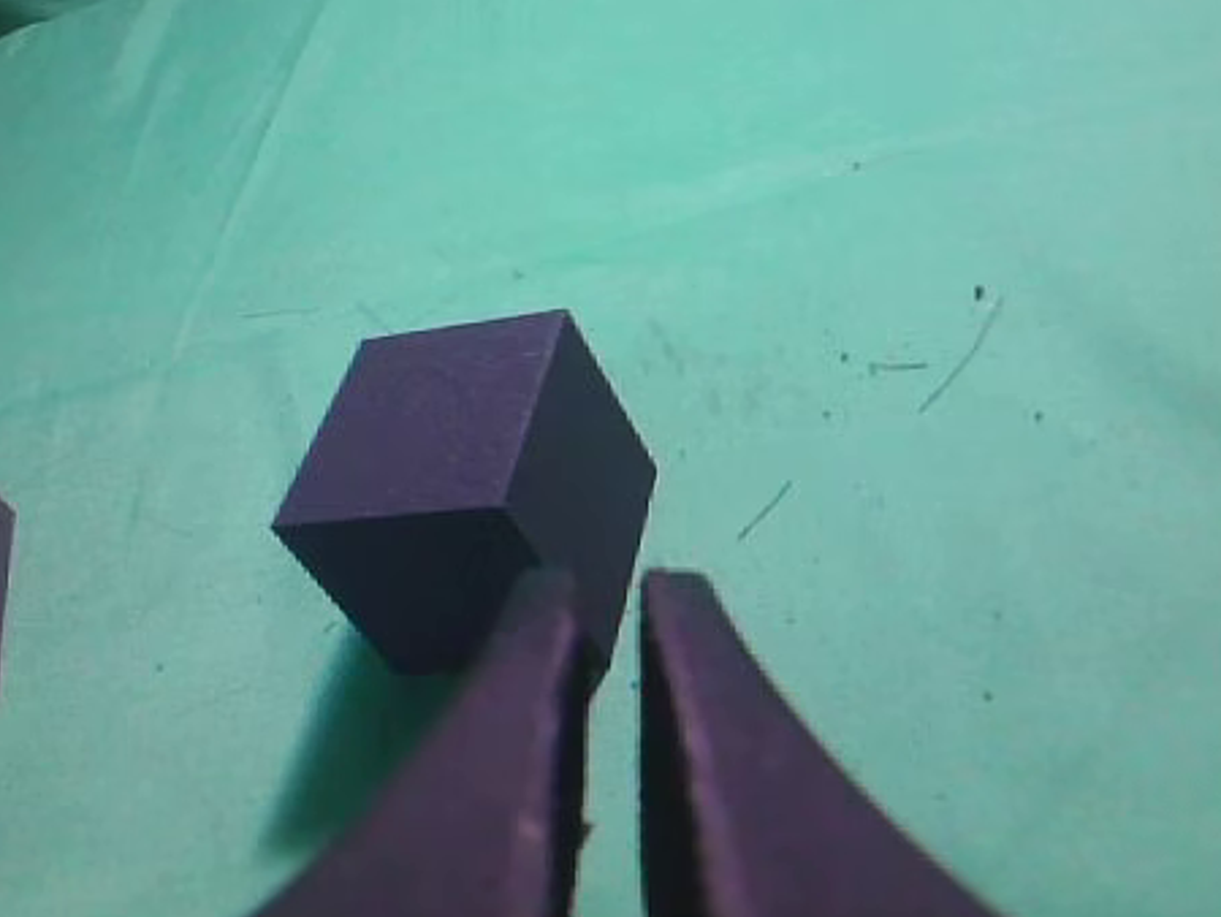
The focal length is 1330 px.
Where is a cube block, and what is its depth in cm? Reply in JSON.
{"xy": [465, 476], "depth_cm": 25.8}
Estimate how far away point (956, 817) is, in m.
0.227
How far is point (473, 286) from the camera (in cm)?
40.3
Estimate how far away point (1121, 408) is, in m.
0.274
